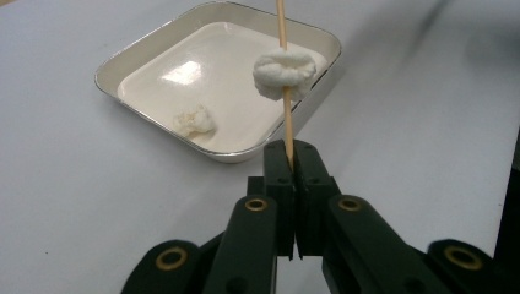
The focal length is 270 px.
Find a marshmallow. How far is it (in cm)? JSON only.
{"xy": [283, 67], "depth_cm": 9.8}
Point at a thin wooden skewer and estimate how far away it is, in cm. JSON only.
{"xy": [291, 153], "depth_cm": 9.2}
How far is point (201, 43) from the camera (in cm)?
24.6
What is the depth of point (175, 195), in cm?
15.5
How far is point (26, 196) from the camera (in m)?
0.157
